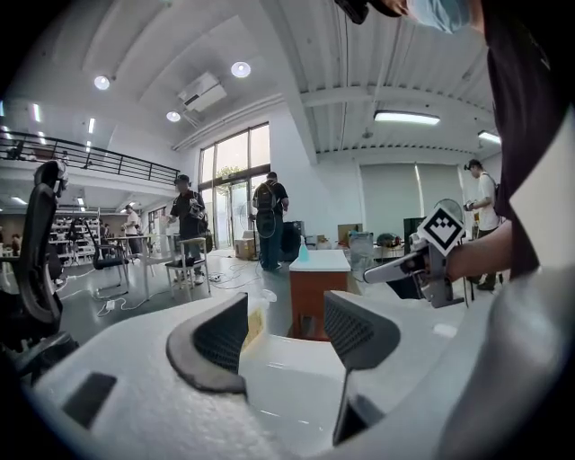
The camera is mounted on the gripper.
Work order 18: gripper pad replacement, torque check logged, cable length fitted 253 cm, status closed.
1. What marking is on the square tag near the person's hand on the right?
It has a black and white blocky pattern, like a printed marker code.
2. Which is closer to the camera if you compare the spot seen at (257, 319) and the point at (215, 150)? Tell me briefly.
the spot seen at (257, 319)
3. What depth would a depth sensor at the camera report for the point at (213, 158)? Tell me briefly.
I'd say 4.86 m.
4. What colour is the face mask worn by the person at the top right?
Light blue
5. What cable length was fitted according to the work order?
253 cm
6. What distance is the point at (295, 228) from the camera at? Tell me briefly.
I'd say 2.88 m.
7. Which of these is closer to the viewer: the point at (249, 340) or the point at (285, 308)? Tell me briefly.
The point at (249, 340) is nearer the lens.
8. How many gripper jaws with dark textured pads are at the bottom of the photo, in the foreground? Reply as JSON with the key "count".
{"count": 2}
